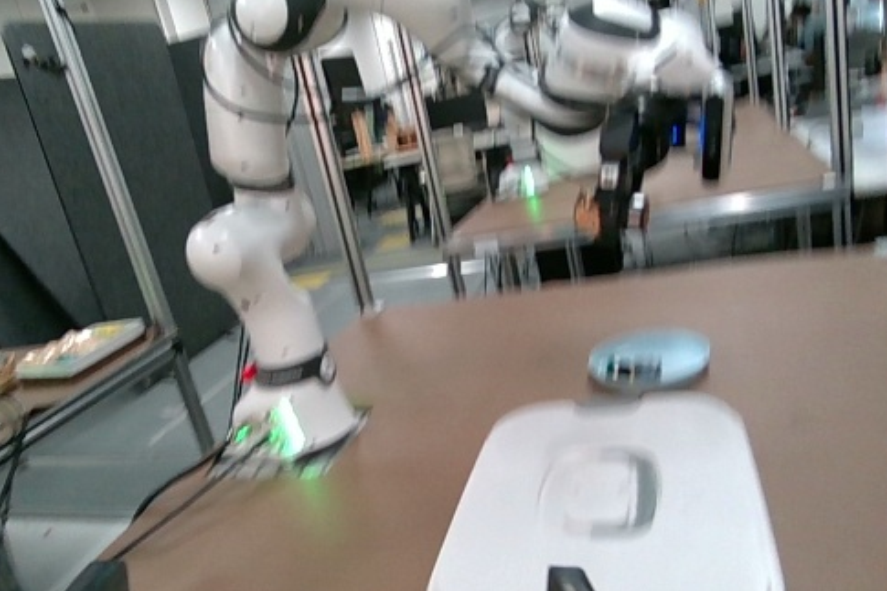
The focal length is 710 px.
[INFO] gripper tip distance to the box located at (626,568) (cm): 32.1
